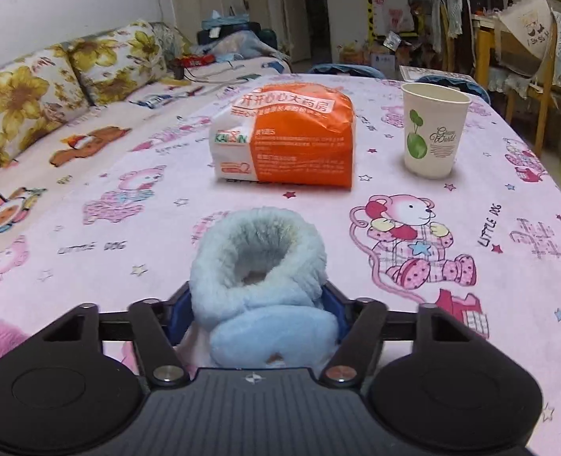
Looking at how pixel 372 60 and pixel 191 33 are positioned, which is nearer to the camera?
pixel 191 33

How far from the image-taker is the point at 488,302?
0.110m

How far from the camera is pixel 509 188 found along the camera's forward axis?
0.181 metres

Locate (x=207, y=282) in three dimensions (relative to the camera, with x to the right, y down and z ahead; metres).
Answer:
(-0.026, 0.020, 0.104)

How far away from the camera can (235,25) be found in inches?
53.39

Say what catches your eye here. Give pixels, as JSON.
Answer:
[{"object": "paper cup", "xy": [432, 130]}, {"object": "orange-and-white soft pack", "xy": [283, 140]}, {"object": "light blue fuzzy shoe", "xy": [260, 279]}]

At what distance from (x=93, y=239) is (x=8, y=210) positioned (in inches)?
18.73

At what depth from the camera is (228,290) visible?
103 mm

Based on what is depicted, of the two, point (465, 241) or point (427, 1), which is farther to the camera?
point (427, 1)

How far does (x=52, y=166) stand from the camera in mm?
548

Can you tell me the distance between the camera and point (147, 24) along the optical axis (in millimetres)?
1040

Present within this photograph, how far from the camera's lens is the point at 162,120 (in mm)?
685

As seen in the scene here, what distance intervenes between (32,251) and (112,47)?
113.3cm

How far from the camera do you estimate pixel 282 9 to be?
2971 mm

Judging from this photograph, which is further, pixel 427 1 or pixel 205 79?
pixel 427 1

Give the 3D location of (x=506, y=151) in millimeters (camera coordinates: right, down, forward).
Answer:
(240, -76, 234)

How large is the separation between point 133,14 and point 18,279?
5.715 ft

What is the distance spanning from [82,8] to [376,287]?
5.333ft
